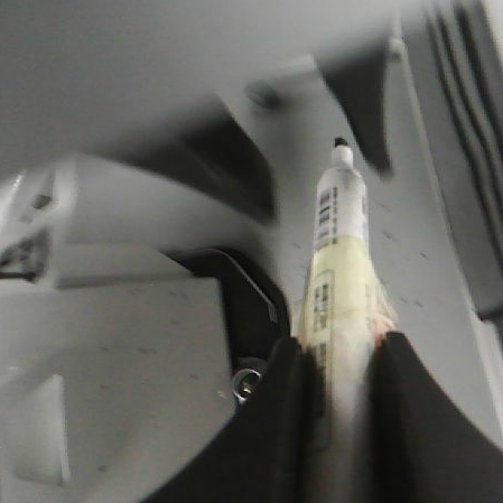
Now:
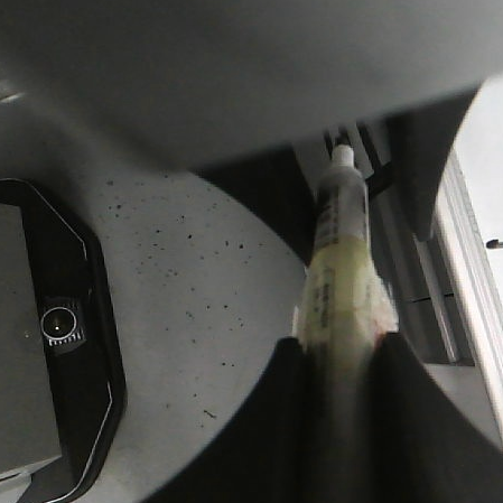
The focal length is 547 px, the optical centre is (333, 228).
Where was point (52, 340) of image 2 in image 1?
[241, 399]
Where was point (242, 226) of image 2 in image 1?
[418, 281]
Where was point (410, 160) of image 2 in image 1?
moved
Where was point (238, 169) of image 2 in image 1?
moved
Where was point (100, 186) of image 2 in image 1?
[285, 246]
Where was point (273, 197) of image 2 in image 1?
moved
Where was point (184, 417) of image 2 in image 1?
hidden
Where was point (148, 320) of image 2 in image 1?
hidden
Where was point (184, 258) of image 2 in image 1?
hidden
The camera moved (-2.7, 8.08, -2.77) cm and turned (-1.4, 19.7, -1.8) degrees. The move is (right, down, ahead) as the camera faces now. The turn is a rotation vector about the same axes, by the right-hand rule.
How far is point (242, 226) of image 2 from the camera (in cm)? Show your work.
In image 1: (418, 281)
Lens distortion: small
Corrected for the turn = (418, 281) rotated by (1.4, -19.7, 1.8) degrees = (227, 267)
Shift in y = 267 − 226 = 41 px
Pixels from centre = 267 − 228 = 39 px
Depth = (focal length × move down − pixels from centre × move ahead) ÷ shift = (547 × 8.08 − 39 × (-2.77)) ÷ 41 = (4419.76 − (-108.03)) ÷ 41 = 4527.79 ÷ 41 = 110.4 cm
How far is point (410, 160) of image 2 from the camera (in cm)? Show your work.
In image 1: it moved, so can't triangulate
Estimated depth ≈ 12.3 cm
